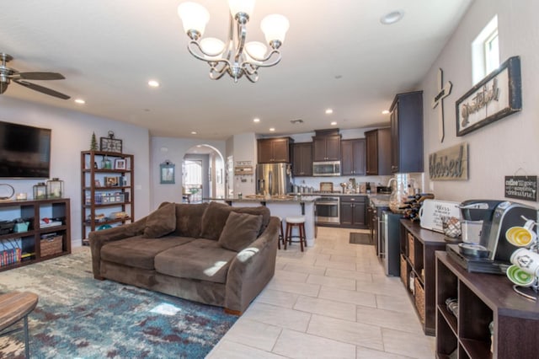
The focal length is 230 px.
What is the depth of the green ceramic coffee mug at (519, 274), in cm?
97.5
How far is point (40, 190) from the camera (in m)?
4.031
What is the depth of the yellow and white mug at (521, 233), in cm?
104.3
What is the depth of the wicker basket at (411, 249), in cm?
237.5
